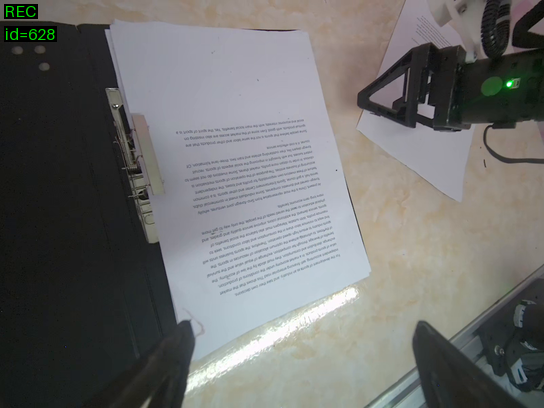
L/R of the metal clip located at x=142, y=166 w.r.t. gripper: Left.
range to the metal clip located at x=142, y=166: 21.0cm.
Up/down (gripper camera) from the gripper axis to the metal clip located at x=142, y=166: Up.
